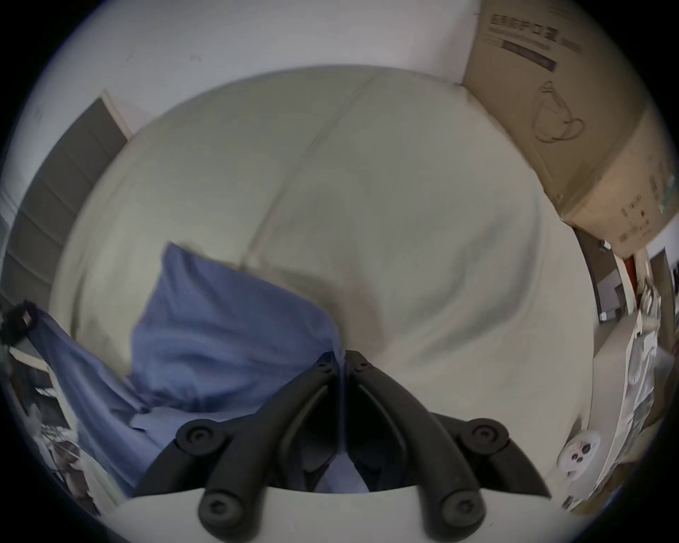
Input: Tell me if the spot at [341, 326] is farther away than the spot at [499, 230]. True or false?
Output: false
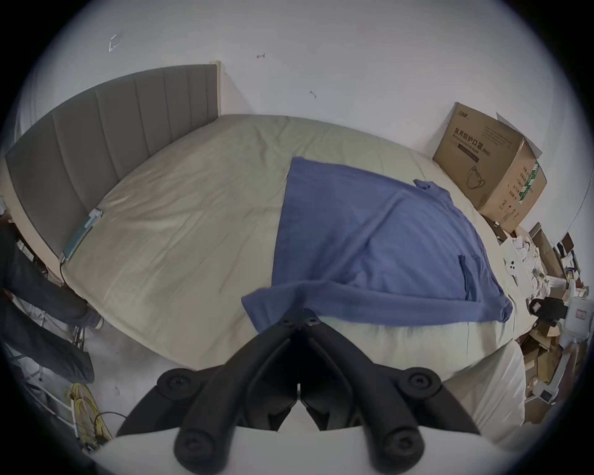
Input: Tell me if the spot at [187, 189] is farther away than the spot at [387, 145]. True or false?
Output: false
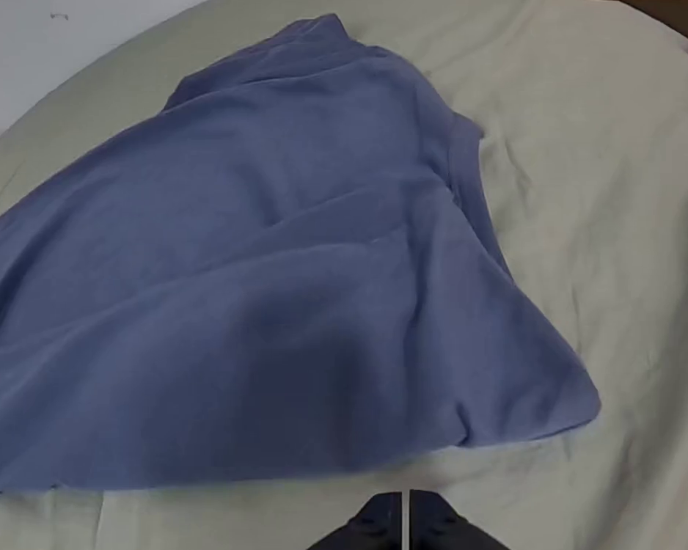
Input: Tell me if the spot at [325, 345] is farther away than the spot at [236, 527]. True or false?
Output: true
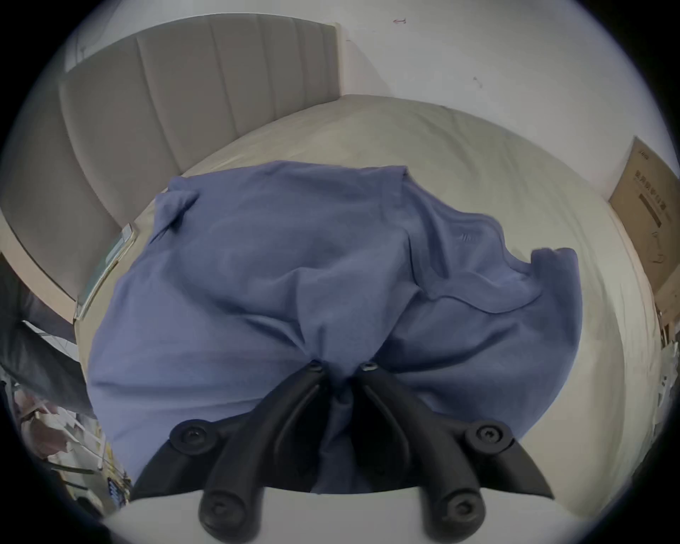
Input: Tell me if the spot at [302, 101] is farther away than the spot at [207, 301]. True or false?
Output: true
